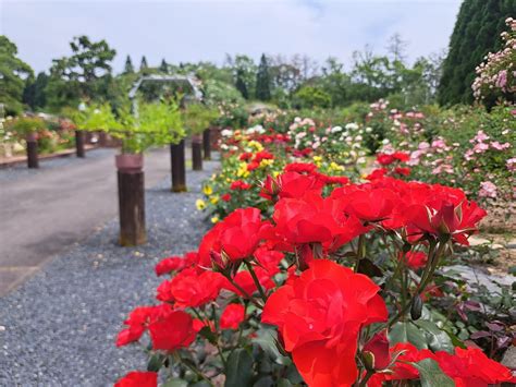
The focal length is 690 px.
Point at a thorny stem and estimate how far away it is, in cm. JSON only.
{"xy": [424, 277], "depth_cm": 66.8}
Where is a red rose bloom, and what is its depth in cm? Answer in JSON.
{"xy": [233, 237], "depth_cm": 67.4}
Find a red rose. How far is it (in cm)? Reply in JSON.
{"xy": [315, 221], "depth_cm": 63.2}
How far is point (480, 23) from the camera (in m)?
0.804
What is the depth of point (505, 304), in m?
0.882
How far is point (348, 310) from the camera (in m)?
0.593
